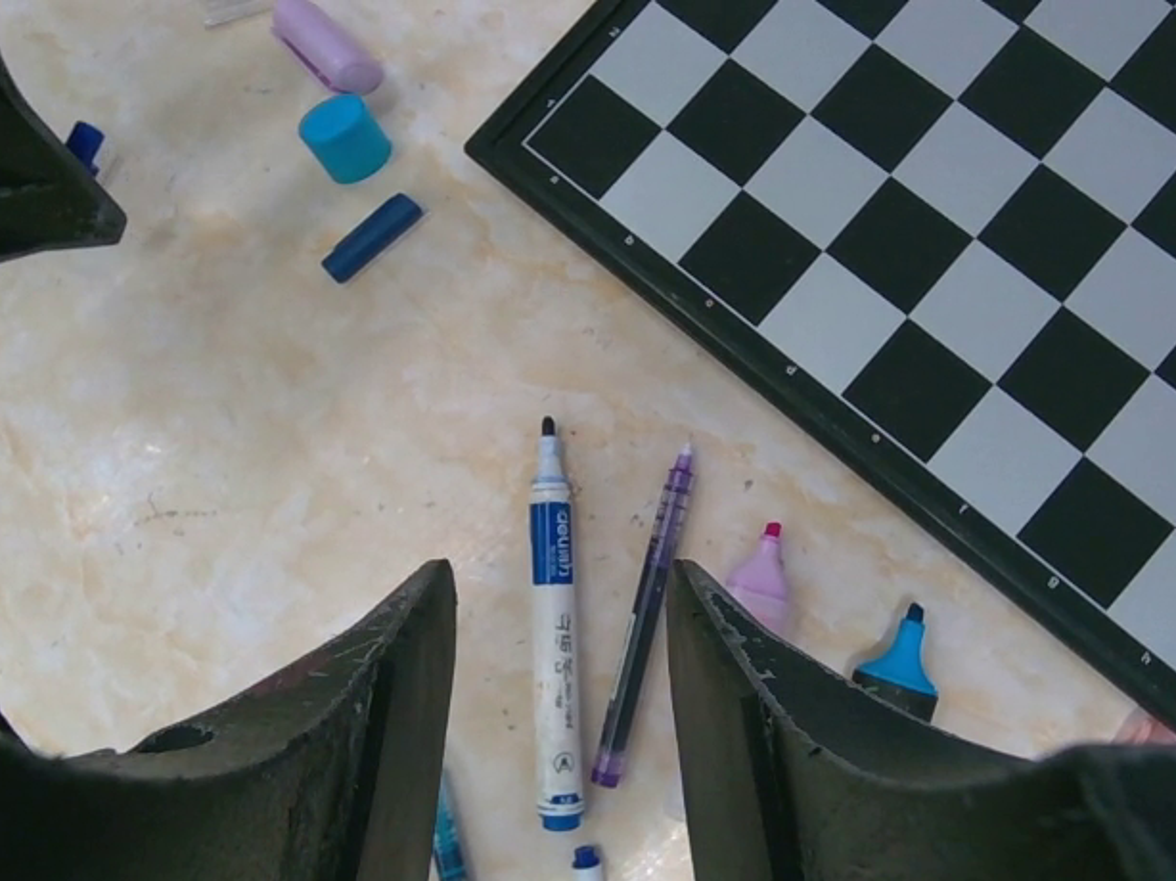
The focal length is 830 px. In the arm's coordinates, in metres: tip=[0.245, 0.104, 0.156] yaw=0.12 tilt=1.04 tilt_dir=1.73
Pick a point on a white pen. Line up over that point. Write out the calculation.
White pen: at (558, 745)
Going straight down, the gripper lands at: (597, 594)
Gap right in the picture ≈ -0.012 m
Gap up in the picture ≈ -0.050 m
Picture right, in the arm's axes = (cos(yaw), sin(yaw)) = (cos(0.12), sin(0.12)) = (0.993, 0.120)
Picture up, in the arm's axes = (-sin(yaw), cos(yaw)) = (-0.120, 0.993)
Move = gap right × picture right + gap up × picture up = -0.012 × (0.993, 0.120) + (-0.050) × (-0.120, 0.993) = (-0.006, -0.051) m
New position = tip + move = (0.245, 0.104) + (-0.006, -0.051) = (0.239, 0.053) m
Distance to move = √((-0.006)² + (-0.051)²) = 0.051 m
Already lined up (within 0.02 m)? 0.051 ≥ 0.02, so no
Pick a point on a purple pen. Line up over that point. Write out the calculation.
Purple pen: at (677, 489)
Going straight down, the gripper lands at: (597, 594)
Gap right in the picture ≈ 0.028 m
Gap up in the picture ≈ 0.035 m
Picture right, in the arm's axes = (cos(yaw), sin(yaw)) = (cos(0.12), sin(0.12)) = (0.993, 0.120)
Picture up, in the arm's axes = (-sin(yaw), cos(yaw)) = (-0.120, 0.993)
Move = gap right × picture right + gap up × picture up = 0.028 × (0.993, 0.120) + 0.035 × (-0.120, 0.993) = (0.024, 0.038) m
New position = tip + move = (0.245, 0.104) + (0.024, 0.038) = (0.269, 0.142) m
Distance to move = √(0.024² + 0.038²) = 0.045 m
Already lined up (within 0.02 m)? 0.045 ≥ 0.02, so no
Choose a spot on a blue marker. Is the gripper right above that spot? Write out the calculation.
Blue marker: at (891, 675)
Going straight down, the gripper lands at: (597, 594)
Gap right in the picture ≈ 0.096 m
Gap up in the picture ≈ -0.027 m
Picture right, in the arm's axes = (cos(yaw), sin(yaw)) = (cos(0.12), sin(0.12)) = (0.993, 0.120)
Picture up, in the arm's axes = (-sin(yaw), cos(yaw)) = (-0.120, 0.993)
Move = gap right × picture right + gap up × picture up = 0.096 × (0.993, 0.120) + (-0.027) × (-0.120, 0.993) = (0.099, -0.015) m
New position = tip + move = (0.245, 0.104) + (0.099, -0.015) = (0.344, 0.089) m
Distance to move = √(0.099² + (-0.015)²) = 0.100 m
Lined up (within 0.02 m)? 0.100 ≥ 0.02, so no
